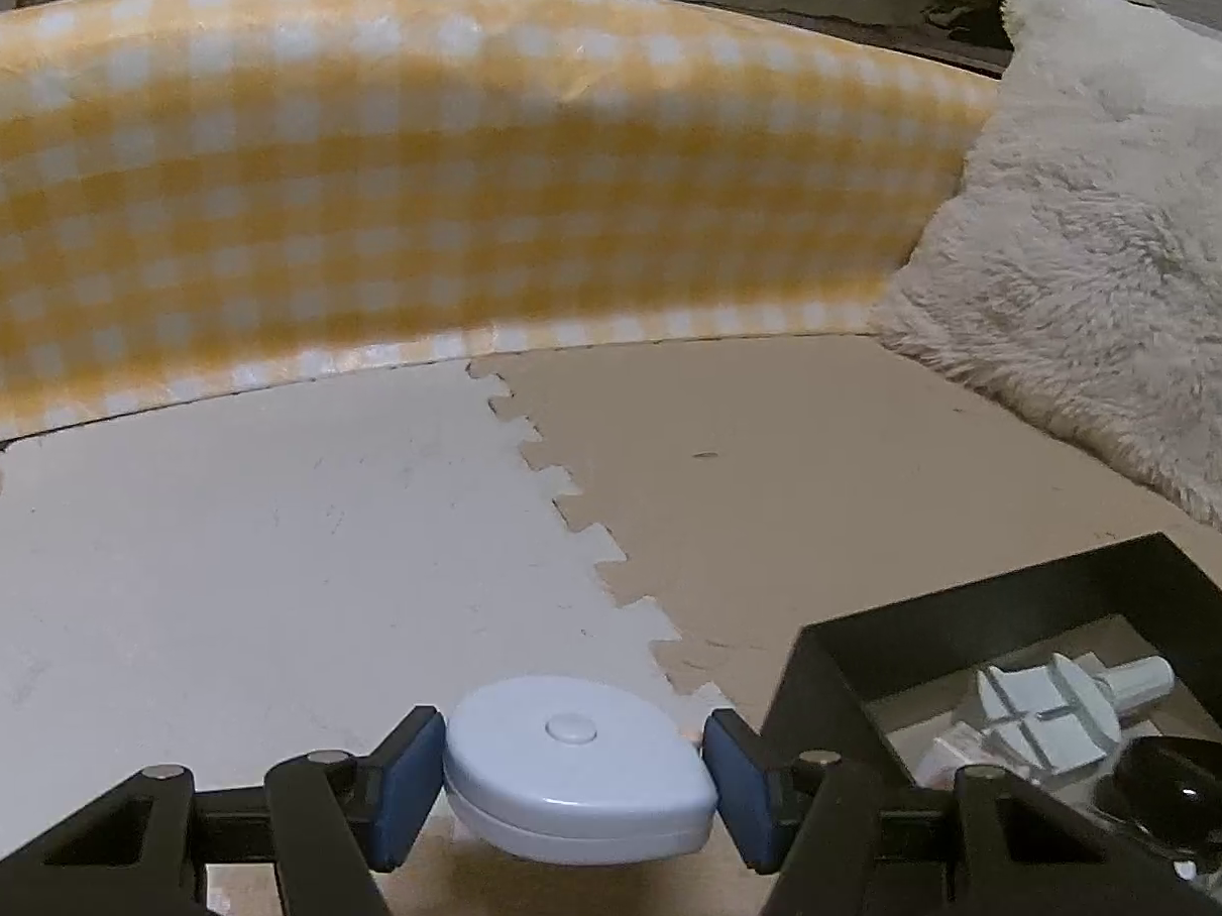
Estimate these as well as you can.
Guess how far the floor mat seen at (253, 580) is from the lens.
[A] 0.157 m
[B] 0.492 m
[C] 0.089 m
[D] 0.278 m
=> D
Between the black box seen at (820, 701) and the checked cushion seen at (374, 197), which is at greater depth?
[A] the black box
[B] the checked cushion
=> B
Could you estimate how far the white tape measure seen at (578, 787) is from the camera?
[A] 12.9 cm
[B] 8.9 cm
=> A
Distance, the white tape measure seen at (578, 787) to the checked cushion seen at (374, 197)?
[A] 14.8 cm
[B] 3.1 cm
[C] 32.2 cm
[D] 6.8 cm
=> C
